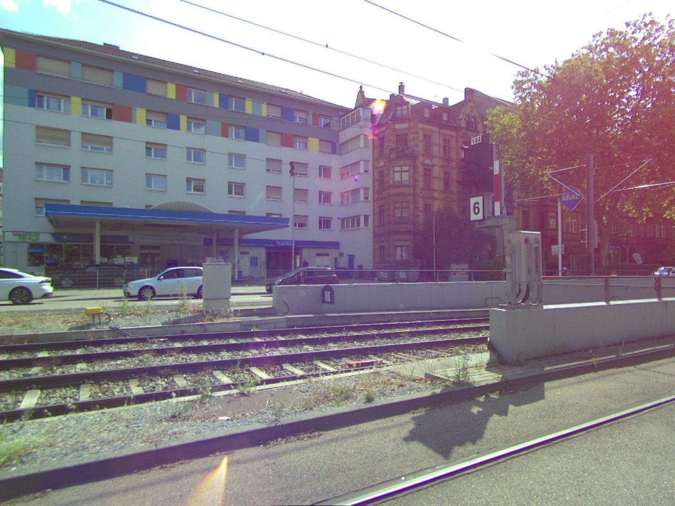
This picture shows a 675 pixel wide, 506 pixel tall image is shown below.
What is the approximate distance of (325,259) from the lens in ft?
156

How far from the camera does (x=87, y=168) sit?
34.9 m

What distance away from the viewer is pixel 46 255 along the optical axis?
3288 centimetres

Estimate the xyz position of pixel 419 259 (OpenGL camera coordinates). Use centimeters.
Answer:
(735, -61, -3745)

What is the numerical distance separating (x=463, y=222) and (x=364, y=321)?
28.4 m

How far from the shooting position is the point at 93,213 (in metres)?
25.3

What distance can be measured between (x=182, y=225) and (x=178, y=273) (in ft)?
65.1

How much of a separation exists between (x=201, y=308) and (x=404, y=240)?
32523 millimetres

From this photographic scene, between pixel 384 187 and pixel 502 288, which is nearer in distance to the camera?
pixel 502 288

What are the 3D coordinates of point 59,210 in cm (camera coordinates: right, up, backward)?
(-1673, 245, -2426)

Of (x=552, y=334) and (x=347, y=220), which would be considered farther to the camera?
(x=347, y=220)

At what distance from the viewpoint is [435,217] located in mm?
36872

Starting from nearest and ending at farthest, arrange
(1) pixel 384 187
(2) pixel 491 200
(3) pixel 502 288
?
1. (2) pixel 491 200
2. (3) pixel 502 288
3. (1) pixel 384 187

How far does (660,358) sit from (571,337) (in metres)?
1.40

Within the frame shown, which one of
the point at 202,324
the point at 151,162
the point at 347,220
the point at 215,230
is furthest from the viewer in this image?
the point at 347,220

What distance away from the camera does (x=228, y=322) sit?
1100 centimetres

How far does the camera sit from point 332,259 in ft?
145

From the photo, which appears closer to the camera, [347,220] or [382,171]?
[382,171]

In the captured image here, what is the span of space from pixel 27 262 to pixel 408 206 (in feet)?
110

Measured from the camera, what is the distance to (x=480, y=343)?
972cm

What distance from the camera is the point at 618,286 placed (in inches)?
942

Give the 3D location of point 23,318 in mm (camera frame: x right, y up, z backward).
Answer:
(-7251, -1454, -9248)

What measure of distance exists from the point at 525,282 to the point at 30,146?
38875 mm
